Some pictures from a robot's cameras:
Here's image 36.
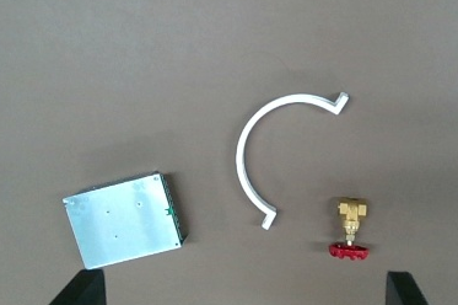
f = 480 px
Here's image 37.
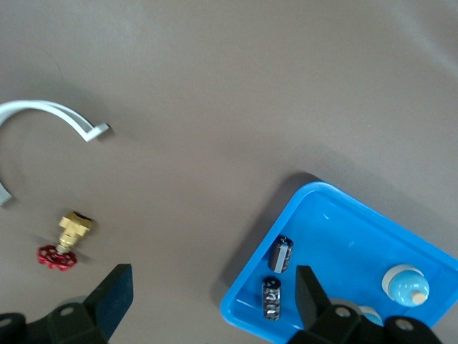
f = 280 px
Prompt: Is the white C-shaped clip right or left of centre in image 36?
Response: right

